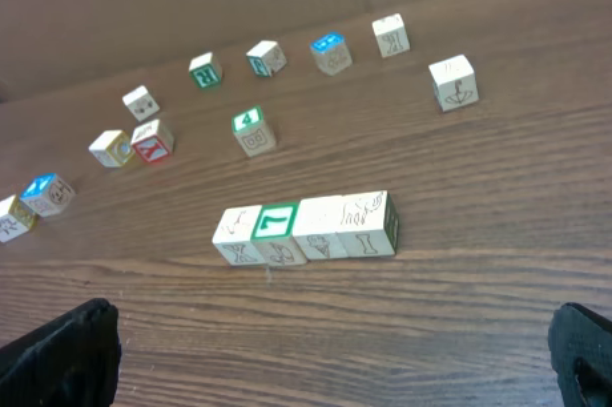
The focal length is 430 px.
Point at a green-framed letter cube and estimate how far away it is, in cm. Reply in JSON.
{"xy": [273, 240], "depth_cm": 27.2}
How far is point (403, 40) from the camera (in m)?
0.434
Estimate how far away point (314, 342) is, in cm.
24.3
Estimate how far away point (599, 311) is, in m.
0.205
